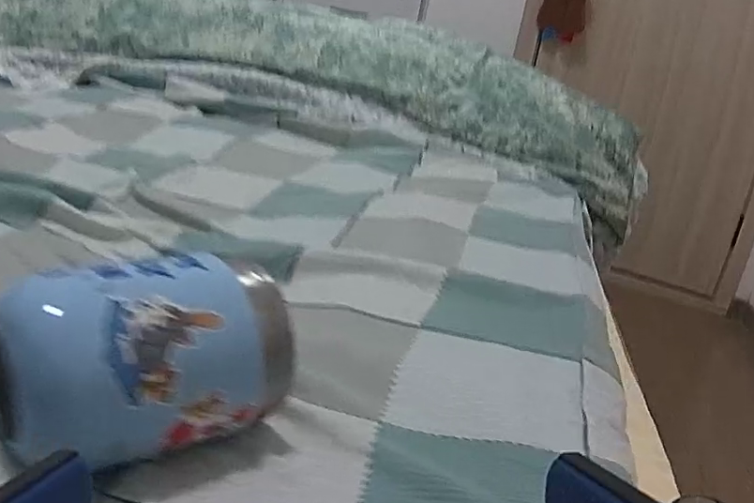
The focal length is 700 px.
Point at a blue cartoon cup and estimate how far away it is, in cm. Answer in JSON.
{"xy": [113, 362], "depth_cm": 24.2}
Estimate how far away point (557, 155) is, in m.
0.940
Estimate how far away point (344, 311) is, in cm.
42.5
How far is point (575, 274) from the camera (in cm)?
53.5
